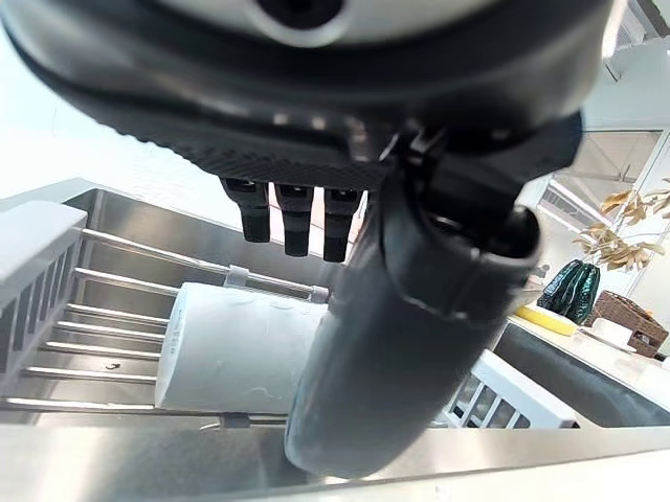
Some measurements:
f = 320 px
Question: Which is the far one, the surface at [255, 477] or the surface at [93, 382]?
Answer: surface at [93, 382]

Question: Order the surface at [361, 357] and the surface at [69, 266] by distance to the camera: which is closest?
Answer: surface at [361, 357]

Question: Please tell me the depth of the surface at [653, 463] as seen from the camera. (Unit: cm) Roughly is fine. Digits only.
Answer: 20

